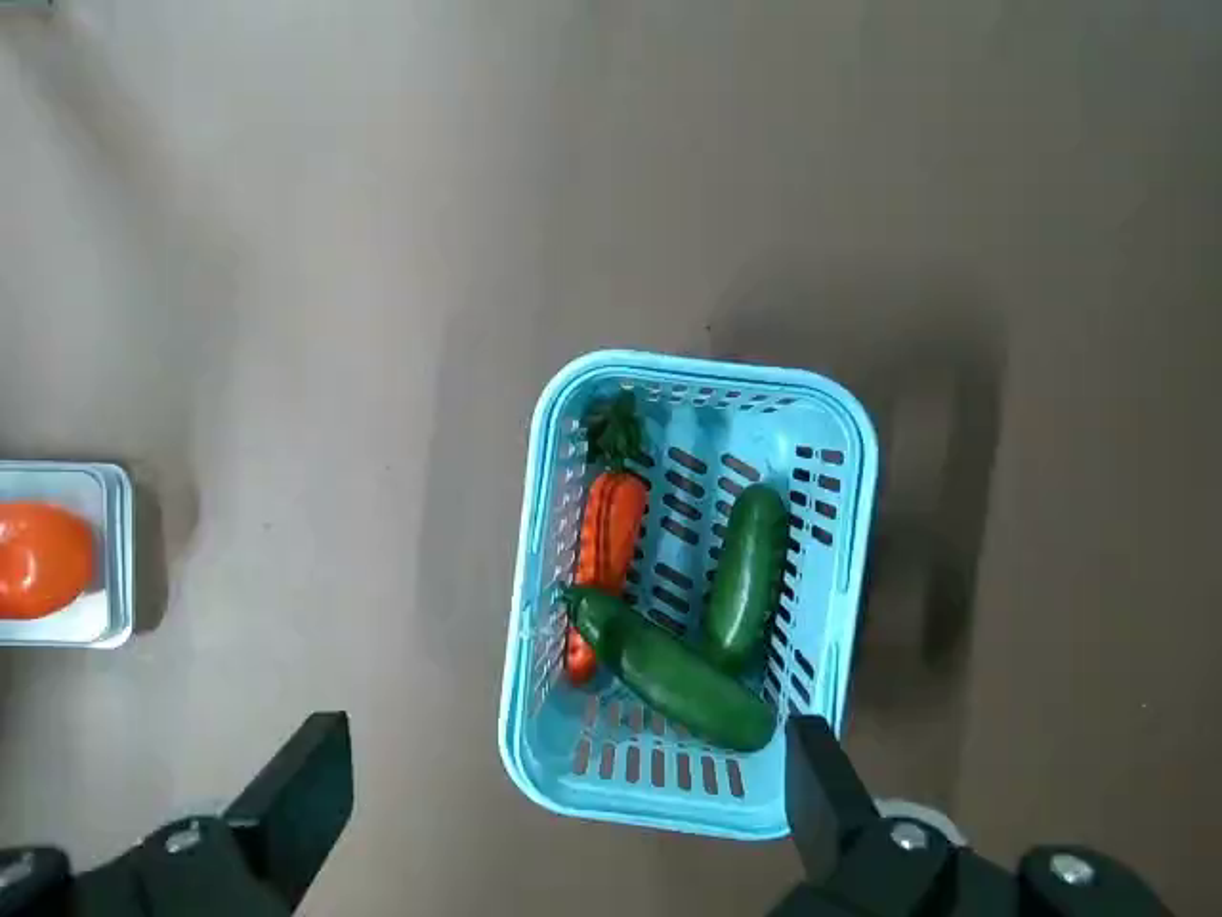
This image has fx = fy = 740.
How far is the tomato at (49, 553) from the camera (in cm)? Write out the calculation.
True span ~ 7.8 cm
Opposite edges: (49, 505), (49, 614)
Span in pixels = 614 - 505 = 109 px
Distance = focal length * true span / span in pixels = 740 * 7.8 / 109 = 53.0 cm
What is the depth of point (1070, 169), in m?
0.552
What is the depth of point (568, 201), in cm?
57.2
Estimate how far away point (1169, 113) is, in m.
0.547
